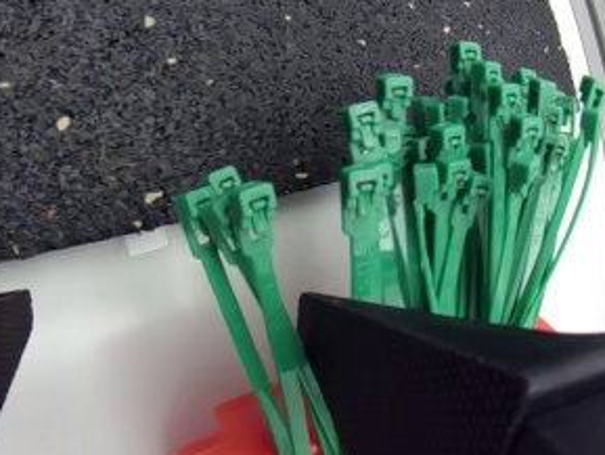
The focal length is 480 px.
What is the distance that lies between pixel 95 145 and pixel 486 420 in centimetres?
13.3

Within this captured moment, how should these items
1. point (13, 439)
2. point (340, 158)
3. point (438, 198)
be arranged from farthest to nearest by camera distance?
point (340, 158), point (13, 439), point (438, 198)

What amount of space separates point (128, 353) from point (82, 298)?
2.7cm

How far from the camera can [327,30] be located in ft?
0.604

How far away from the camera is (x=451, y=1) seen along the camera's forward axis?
8.93 inches

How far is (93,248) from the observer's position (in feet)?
0.498

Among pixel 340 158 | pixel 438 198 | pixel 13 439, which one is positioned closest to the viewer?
pixel 438 198

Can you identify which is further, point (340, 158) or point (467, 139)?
point (340, 158)

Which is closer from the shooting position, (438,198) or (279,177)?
(438,198)

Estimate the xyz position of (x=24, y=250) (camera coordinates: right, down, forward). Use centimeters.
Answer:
(-8.5, 0.9, 12.9)

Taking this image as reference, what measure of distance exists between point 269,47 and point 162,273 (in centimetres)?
9.3

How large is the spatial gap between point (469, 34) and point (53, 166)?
0.710ft

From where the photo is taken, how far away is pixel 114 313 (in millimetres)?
157

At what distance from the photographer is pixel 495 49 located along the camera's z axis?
24.6 centimetres

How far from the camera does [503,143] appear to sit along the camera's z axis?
0.118 meters

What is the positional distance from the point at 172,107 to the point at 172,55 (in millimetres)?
19

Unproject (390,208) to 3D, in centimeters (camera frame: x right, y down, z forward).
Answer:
(2.1, -0.4, 11.2)

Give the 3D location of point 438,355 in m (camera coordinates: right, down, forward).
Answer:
(0.022, 0.020, 0.071)

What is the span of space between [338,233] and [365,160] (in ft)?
0.296

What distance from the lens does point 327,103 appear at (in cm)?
18.4

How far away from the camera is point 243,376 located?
18.5 cm

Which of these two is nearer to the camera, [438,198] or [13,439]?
[438,198]

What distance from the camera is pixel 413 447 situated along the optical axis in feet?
0.251
